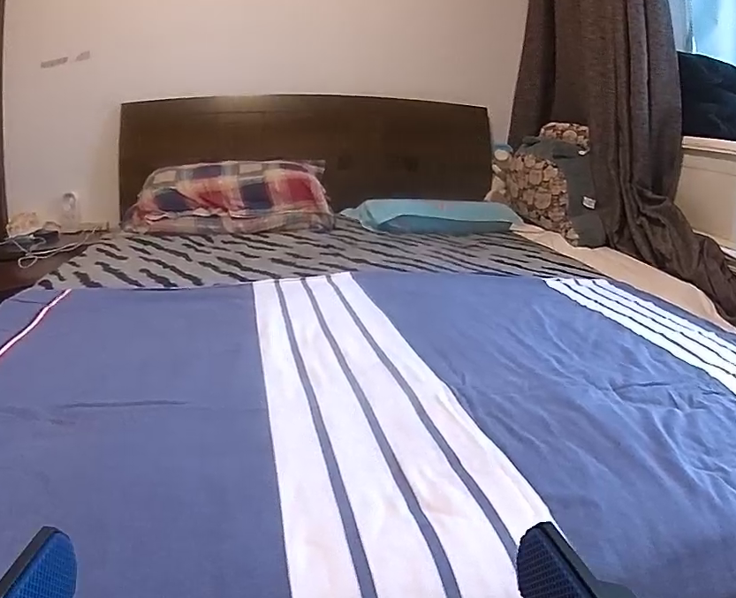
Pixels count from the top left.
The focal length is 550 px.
Is the distance from the camera to the spot at (529, 49) greater than the distance to the spot at (33, 381)?
(A) Yes (B) No
=> A
Check which of the spot at (34, 12) and the spot at (619, 372) is farther from the camera.
(A) the spot at (34, 12) (B) the spot at (619, 372)
=> A
What distance is there between the spot at (587, 240) and the spot at (500, 236)?
(A) 0.67 m (B) 0.30 m
=> B
Checking: how far is the spot at (500, 236) from my camera right now?
(A) 1.85 m (B) 3.52 m
=> A
